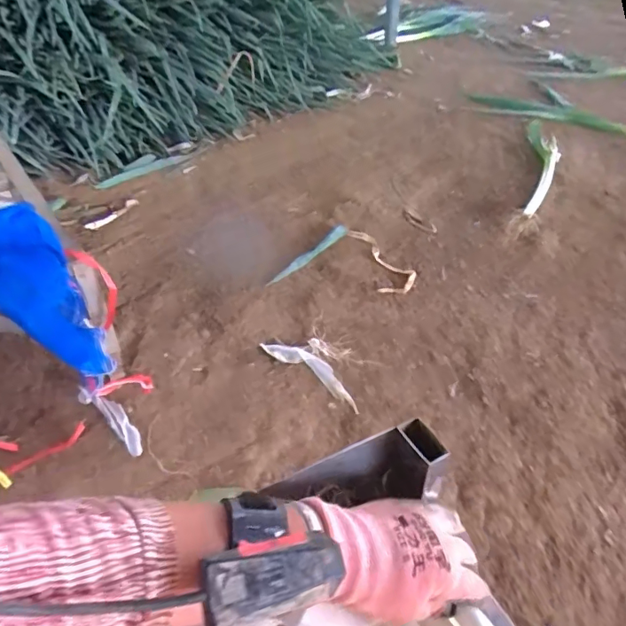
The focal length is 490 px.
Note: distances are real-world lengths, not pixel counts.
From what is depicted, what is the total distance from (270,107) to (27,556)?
164.7cm

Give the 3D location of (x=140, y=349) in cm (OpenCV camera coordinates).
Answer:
(-32.3, 6.9, 92.5)

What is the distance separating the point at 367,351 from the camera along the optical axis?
3.006ft

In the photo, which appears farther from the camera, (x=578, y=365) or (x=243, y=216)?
(x=243, y=216)

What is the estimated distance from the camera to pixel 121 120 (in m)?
1.41

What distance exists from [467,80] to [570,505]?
145.5 cm

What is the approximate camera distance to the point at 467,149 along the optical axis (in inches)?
57.20

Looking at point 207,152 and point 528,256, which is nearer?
point 528,256

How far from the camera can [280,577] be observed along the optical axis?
0.24 m

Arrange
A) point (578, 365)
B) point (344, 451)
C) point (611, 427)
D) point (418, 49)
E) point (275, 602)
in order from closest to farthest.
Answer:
point (275, 602)
point (344, 451)
point (611, 427)
point (578, 365)
point (418, 49)

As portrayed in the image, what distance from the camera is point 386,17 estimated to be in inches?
88.86

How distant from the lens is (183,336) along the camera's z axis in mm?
944

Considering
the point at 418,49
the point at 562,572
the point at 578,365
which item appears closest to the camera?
the point at 562,572

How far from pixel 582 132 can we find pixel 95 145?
1.45 m

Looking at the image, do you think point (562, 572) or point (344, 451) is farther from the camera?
point (562, 572)

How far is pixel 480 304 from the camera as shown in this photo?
1.02 meters

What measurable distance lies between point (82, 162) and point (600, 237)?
1.40 meters

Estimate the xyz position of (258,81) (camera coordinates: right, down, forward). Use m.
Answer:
(-0.168, -0.715, 1.526)

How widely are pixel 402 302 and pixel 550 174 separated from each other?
0.64 metres

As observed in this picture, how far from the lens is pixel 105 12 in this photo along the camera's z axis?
128.8cm

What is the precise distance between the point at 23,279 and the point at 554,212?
3.842 ft

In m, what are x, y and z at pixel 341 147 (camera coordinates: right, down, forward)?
(0.082, -0.471, 1.409)

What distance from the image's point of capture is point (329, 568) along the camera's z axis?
0.822 ft
